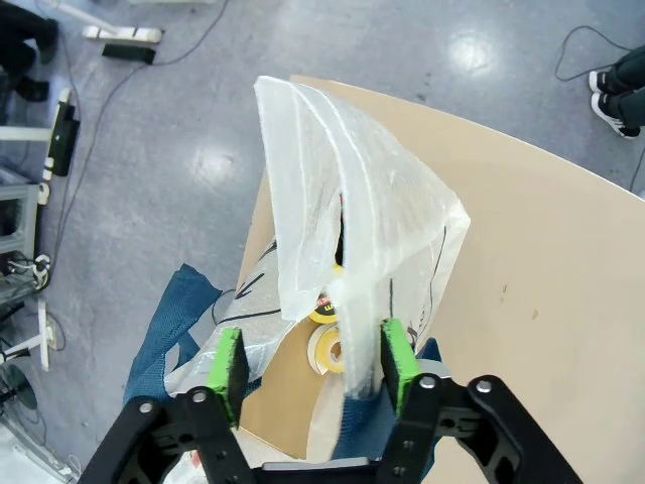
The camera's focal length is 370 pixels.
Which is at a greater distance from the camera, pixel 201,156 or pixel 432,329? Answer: Pixel 201,156.
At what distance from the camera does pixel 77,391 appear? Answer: 188 cm.
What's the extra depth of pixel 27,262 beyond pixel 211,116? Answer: 24 cm.
